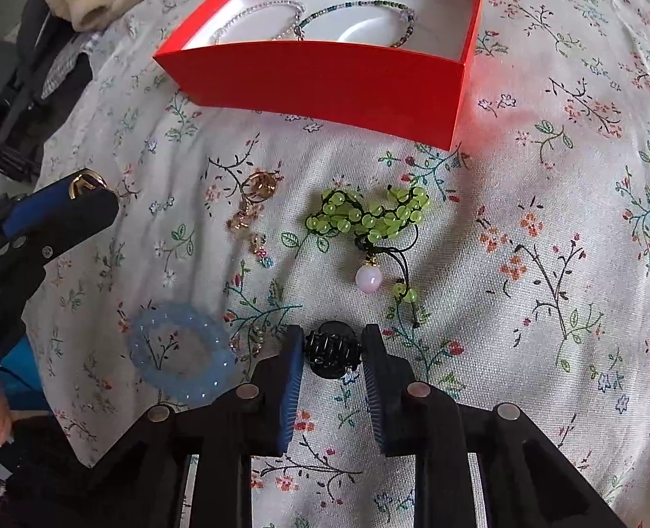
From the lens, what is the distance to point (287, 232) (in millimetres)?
145

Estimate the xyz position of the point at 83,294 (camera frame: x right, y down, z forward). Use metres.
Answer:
(-0.192, 0.025, 0.179)

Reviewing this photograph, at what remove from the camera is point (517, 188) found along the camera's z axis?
0.112 metres

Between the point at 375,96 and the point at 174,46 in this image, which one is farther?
the point at 174,46

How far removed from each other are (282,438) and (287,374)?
2.3 cm

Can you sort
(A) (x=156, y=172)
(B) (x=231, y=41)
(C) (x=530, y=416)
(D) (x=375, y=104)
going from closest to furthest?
1. (C) (x=530, y=416)
2. (D) (x=375, y=104)
3. (B) (x=231, y=41)
4. (A) (x=156, y=172)

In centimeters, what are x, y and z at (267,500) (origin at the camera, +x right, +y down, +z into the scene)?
(-3.0, 11.8, 11.3)

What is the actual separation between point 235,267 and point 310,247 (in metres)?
0.042

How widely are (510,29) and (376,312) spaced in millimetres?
213

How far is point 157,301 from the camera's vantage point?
0.160m

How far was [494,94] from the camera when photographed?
12.8cm

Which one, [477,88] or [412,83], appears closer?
[412,83]

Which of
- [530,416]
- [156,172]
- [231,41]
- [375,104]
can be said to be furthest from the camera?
[156,172]

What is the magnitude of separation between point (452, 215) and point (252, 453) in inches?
4.62

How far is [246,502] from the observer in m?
0.047

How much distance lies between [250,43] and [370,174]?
0.285 feet

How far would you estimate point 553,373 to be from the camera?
0.092 metres

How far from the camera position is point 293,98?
0.465ft

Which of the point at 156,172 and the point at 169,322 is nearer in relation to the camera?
the point at 169,322

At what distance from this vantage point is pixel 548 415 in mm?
88

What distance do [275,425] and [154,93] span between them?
272 millimetres

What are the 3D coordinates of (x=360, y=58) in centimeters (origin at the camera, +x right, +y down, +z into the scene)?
(1.3, -8.0, 9.6)

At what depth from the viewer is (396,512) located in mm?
94
